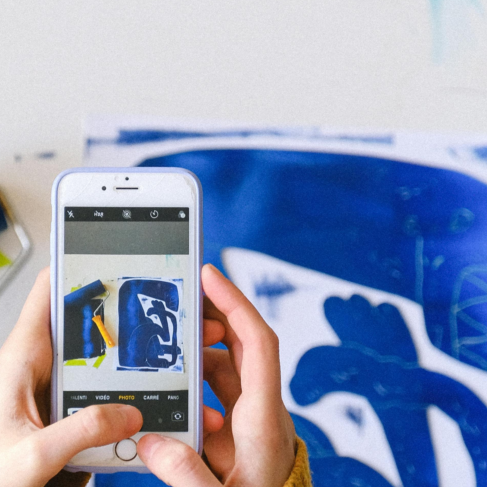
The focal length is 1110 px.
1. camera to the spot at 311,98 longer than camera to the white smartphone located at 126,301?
yes
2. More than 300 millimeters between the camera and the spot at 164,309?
yes
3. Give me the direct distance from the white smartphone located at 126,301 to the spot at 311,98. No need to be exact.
That's roughly 205 millimeters.
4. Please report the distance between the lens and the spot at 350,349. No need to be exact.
The spot at 350,349 sits about 686 millimeters away.
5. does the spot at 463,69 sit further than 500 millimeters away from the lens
yes
